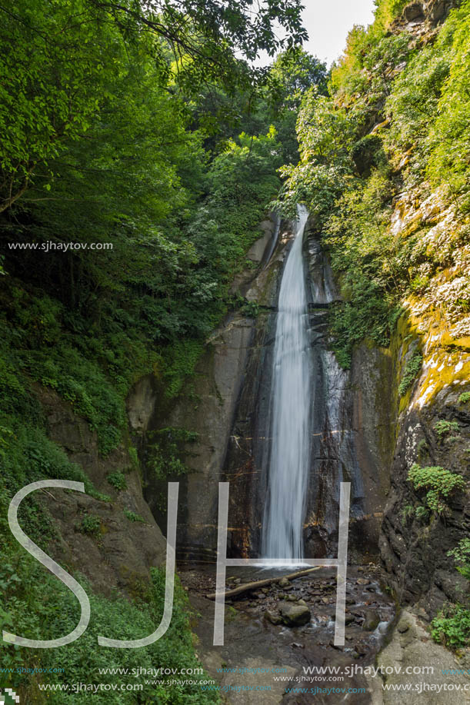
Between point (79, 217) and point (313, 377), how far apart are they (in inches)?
331

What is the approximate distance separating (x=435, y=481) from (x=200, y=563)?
663 cm

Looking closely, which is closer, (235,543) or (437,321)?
(437,321)

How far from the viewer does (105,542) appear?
580cm

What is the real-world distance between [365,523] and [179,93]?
994 cm

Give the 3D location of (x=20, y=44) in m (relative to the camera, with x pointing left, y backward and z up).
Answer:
(2.64, -4.38, 3.80)

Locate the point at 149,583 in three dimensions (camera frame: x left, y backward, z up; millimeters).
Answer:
(1423, -5922, -3858)

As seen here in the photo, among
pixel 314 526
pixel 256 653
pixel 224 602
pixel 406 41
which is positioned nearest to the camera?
pixel 256 653

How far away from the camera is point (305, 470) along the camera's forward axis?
1052cm

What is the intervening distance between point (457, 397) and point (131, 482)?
709 cm

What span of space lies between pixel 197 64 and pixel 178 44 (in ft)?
1.29

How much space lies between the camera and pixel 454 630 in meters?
5.14

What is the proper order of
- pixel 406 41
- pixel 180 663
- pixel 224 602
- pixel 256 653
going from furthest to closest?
pixel 406 41 > pixel 224 602 > pixel 256 653 > pixel 180 663

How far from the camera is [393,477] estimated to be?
324 inches

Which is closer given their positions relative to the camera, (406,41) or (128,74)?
(128,74)

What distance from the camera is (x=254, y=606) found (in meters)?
7.34

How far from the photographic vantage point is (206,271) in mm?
15102

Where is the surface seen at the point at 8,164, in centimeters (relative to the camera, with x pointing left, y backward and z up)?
(290, -454, 241)

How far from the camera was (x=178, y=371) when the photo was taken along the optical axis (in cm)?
1265

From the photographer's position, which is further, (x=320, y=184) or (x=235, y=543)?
(x=320, y=184)

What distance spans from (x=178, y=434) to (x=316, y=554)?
17.3 feet

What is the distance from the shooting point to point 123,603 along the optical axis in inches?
198

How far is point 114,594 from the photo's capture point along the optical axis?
203 inches
